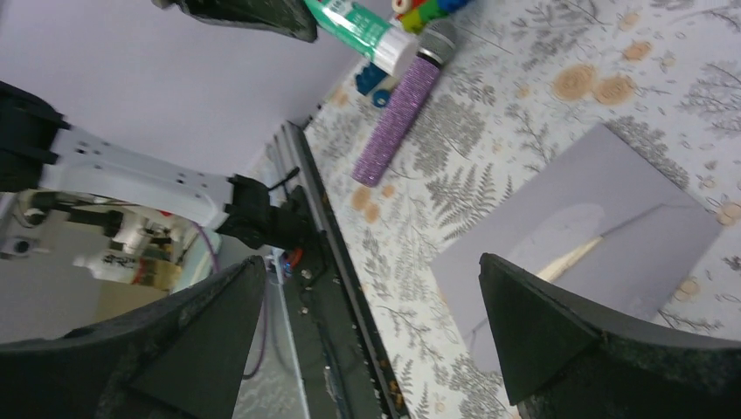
For the next grasp on the envelope, shift left or shift right? Reply in plain English.
Relative to the gripper, the envelope is on the right.

In the direction the gripper is pointing, how far off is the envelope? Round it. Reply in plain English.
Along the tool axis, the envelope sits beyond the tool tip by 12cm.

